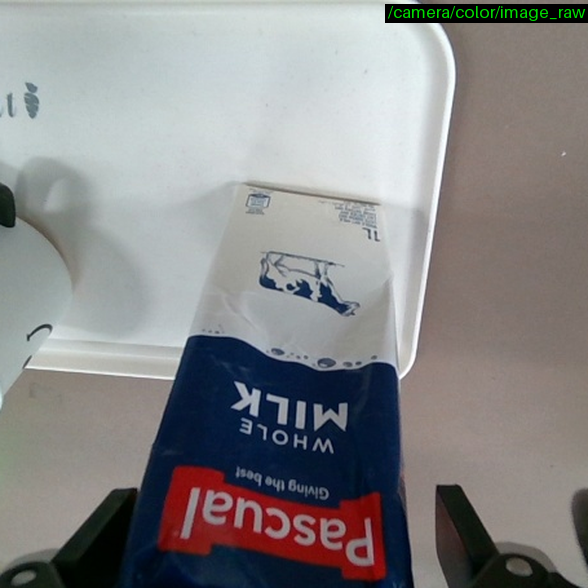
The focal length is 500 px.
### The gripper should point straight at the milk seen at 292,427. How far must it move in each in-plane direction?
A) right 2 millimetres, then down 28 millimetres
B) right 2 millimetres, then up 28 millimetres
B

